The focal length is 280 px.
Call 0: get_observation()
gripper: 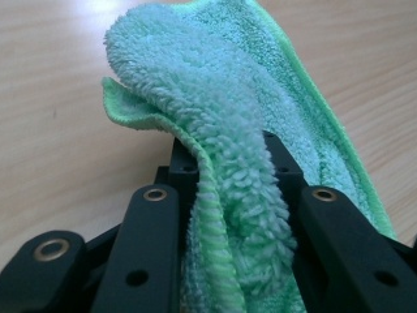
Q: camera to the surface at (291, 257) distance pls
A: 8.0 cm
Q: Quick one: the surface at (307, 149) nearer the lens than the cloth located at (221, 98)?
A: No
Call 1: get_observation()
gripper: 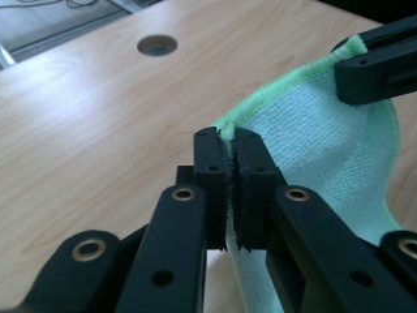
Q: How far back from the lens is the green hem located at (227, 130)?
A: 10.6 cm
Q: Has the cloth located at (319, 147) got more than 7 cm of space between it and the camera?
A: Yes
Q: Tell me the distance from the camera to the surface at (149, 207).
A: 21.0 cm
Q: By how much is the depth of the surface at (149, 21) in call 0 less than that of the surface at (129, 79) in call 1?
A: 16.1 cm
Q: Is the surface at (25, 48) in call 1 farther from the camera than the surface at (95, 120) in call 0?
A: Yes
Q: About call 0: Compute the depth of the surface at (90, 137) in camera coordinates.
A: 20.3 cm
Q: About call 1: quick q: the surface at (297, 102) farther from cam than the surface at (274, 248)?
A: Yes
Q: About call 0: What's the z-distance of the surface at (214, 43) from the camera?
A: 13.9 cm
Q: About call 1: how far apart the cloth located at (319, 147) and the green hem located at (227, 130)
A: 4.9 cm
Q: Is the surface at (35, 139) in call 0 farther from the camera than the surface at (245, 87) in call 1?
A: No
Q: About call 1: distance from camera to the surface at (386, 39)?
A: 13.4 cm
